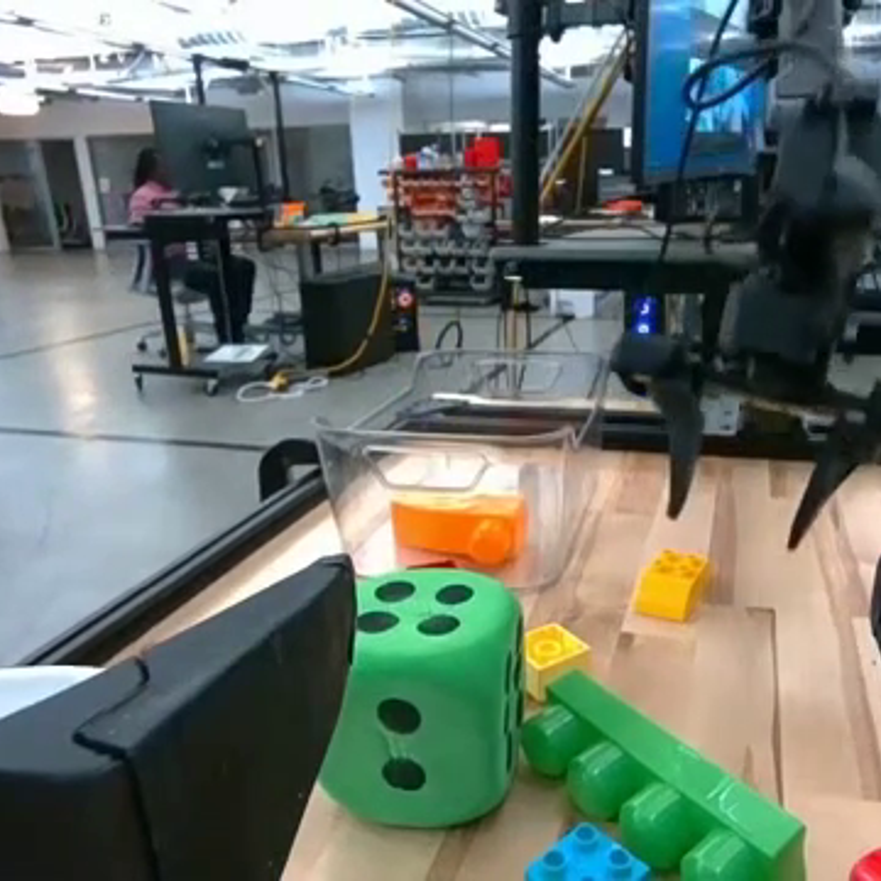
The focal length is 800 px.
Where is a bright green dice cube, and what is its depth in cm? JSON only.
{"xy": [414, 693], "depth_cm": 29.7}
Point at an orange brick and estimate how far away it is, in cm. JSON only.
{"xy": [458, 524], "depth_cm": 51.4}
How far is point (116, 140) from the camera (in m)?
5.266
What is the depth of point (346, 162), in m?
5.029
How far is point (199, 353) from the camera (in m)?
4.261
